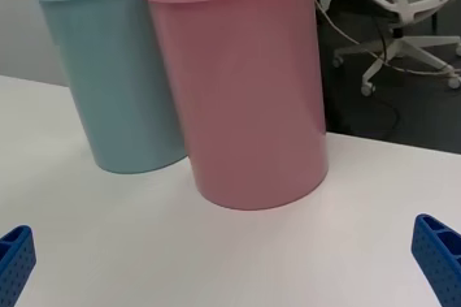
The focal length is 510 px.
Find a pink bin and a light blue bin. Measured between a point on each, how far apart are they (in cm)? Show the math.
Pink bin: pixel (242, 59), depth ~ 43.7 cm
Light blue bin: pixel (105, 39), depth ~ 53.7 cm
Gap across the image ~ 14.2 cm
Depth gap = 53.7 - 43.7 = 10.0 cm
Total distance = sqrt(gap across the image**2 + depth gap**2) = sqrt(14.2**2 + 10.0**2) = 17.4 cm
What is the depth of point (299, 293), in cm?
40.3
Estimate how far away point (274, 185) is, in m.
0.496
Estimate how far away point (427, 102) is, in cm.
241.0
